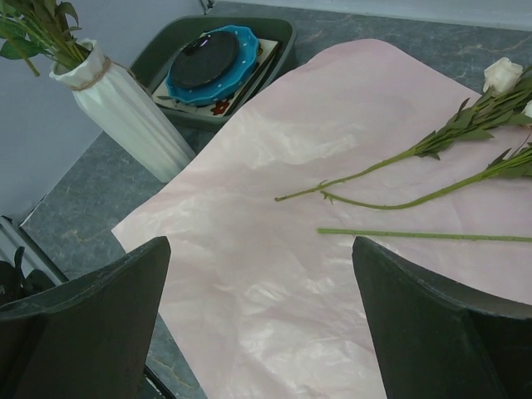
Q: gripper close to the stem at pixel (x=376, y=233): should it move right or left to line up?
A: right
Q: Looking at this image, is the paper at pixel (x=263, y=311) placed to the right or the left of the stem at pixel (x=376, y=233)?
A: left
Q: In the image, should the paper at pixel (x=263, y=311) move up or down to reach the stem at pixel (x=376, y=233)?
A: up
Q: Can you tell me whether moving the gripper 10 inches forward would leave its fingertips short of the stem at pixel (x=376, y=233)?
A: No
